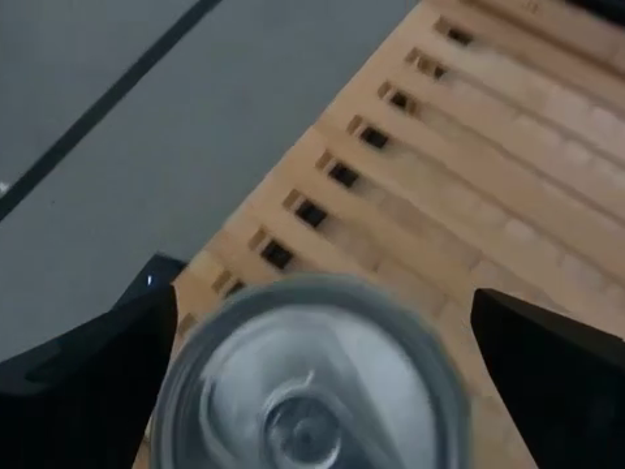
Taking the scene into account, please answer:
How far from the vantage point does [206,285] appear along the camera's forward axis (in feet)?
0.672

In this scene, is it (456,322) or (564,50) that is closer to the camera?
(456,322)

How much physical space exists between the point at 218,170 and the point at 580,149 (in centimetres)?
117.9

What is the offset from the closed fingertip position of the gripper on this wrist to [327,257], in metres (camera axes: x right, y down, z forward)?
(0.001, -0.009, 0.096)

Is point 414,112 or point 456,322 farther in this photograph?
point 414,112

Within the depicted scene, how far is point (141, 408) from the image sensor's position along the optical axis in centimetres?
8.4

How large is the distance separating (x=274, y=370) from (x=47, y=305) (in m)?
1.389

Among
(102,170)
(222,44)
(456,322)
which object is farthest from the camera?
(222,44)

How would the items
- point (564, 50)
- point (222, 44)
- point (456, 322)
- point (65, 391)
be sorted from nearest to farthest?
point (65, 391) → point (456, 322) → point (564, 50) → point (222, 44)

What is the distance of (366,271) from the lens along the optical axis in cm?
20.3

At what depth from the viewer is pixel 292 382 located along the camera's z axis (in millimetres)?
72

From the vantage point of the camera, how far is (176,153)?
52.42 inches

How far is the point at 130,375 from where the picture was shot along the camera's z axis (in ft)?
0.260

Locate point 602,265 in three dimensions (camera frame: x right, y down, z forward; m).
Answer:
(0.133, 0.014, 0.197)

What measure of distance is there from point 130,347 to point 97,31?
5.885ft

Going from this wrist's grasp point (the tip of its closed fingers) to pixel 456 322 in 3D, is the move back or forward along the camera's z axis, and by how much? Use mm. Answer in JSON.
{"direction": "forward", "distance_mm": 83}

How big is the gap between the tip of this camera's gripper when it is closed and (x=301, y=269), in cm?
10.0

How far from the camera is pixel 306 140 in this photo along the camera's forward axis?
226 millimetres

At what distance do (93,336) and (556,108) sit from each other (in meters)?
0.239

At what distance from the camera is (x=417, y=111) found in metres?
0.236

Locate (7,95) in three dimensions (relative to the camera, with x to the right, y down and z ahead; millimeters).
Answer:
(-1086, -493, 1450)

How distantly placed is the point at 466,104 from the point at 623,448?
19.3 cm

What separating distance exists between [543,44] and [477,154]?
7.8cm

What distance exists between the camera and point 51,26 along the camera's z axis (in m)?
1.535

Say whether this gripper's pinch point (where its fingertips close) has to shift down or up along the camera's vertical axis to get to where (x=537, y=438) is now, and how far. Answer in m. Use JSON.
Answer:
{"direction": "down", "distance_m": 0.021}

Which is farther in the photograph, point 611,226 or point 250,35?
point 250,35

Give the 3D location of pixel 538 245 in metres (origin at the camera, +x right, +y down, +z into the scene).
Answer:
(0.107, 0.005, 0.202)
